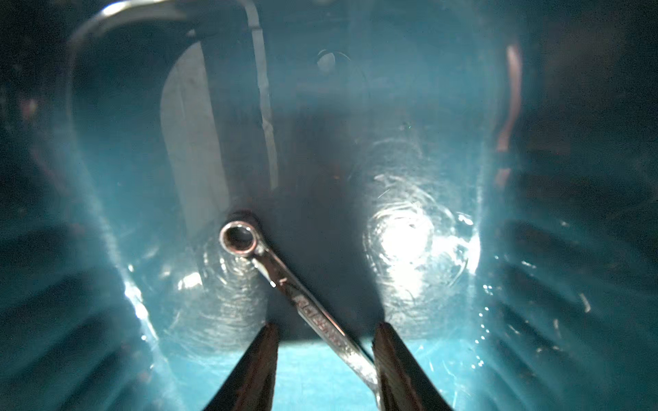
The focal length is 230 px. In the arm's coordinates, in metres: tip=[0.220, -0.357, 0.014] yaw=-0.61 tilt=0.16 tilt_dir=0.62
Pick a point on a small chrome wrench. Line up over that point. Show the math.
Small chrome wrench: at (302, 302)
Where the gripper would land: (327, 333)
Error right in the image ≈ -0.009 m
Error up in the image ≈ 0.016 m
Image right, in the arm's axes = (cos(yaw), sin(yaw)) = (cos(-0.61), sin(-0.61)) = (0.820, -0.573)
Image up, in the arm's axes = (-sin(yaw), cos(yaw)) = (0.573, 0.820)
Move = error right × image right + error up × image up = -0.009 × (0.820, -0.573) + 0.016 × (0.573, 0.820) = (0.002, 0.018) m
Goal = tip + move = (0.220, -0.357) + (0.002, 0.018) = (0.222, -0.339) m
Length of the move = √(0.002² + 0.018²) = 0.018 m
Already lined up (within 0.02 m)? 0.018 < 0.02, so yes
